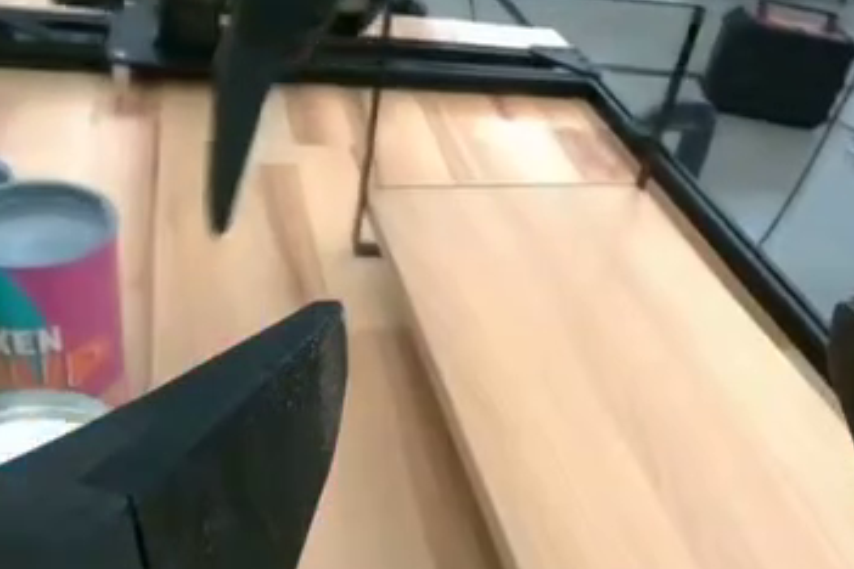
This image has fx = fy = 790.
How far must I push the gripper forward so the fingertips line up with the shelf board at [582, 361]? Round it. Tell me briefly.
Looks like 24 cm.
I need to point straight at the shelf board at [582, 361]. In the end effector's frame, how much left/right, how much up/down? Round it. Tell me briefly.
Move 2 cm to the right and 16 cm down.
